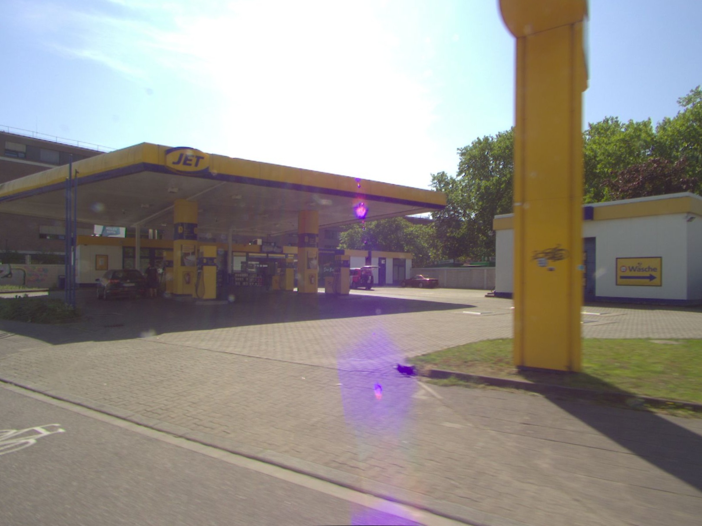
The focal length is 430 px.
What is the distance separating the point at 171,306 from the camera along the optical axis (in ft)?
56.3

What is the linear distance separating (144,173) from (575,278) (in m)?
15.0

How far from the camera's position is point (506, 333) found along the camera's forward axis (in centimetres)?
1043

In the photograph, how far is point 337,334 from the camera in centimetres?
1086

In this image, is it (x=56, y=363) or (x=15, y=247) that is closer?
(x=56, y=363)

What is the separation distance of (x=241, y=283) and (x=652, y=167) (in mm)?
36101

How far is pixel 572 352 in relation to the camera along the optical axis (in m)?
5.52

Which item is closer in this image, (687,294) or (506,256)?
(687,294)

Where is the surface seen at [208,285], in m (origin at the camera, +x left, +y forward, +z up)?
(5.95, 18.16, -0.90)

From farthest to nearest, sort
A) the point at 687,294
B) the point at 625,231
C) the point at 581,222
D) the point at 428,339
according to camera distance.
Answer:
the point at 625,231 → the point at 687,294 → the point at 428,339 → the point at 581,222

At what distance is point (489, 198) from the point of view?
48519mm

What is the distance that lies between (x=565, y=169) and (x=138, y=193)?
752 inches

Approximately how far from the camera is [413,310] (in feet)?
55.1

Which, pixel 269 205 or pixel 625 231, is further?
pixel 269 205

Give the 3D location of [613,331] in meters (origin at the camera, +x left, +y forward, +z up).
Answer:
(-6.65, 10.68, -1.67)

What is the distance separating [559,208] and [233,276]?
1260 inches

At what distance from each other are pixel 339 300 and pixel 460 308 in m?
5.63

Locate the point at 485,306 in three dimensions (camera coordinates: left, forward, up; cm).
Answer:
(-588, 1859, -184)

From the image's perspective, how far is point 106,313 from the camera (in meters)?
15.1

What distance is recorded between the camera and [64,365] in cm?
744

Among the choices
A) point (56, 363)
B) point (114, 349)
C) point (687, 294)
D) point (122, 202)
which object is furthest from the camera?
point (122, 202)

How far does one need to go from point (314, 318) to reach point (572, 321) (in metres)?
9.34

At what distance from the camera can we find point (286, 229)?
35.2 meters
